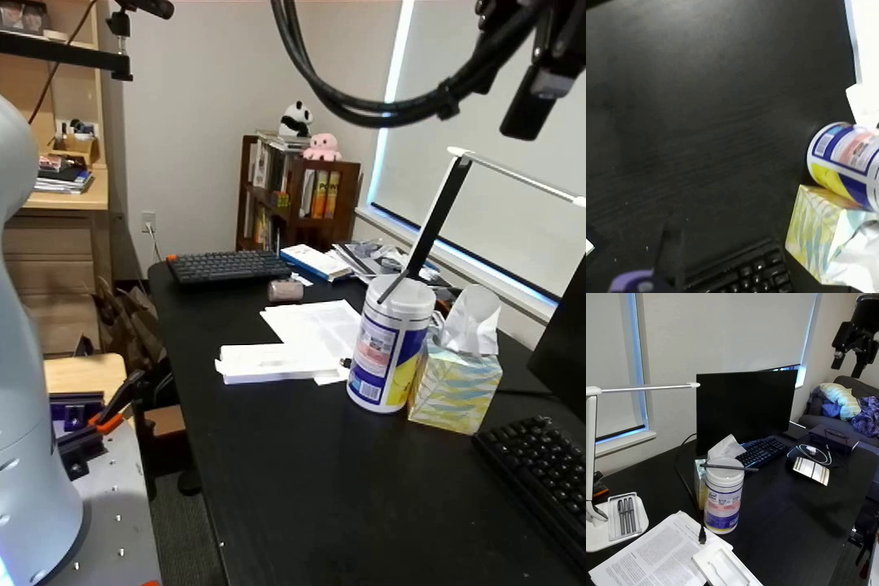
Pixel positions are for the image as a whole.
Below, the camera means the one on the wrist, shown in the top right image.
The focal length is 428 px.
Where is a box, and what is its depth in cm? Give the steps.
Location: (813, 232)
Opposite edges: (838, 285), (857, 209)
Size in pixels = √((857 - 838)² + (285 - 209)²) = 78 px
True size ≈ 11.0 cm
Distance = focal length × true size / size in pixels = 428 × 11.0 / 78 = 60.4 cm
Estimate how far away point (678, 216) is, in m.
0.64
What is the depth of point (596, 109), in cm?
57.7
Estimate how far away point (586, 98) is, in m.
0.57
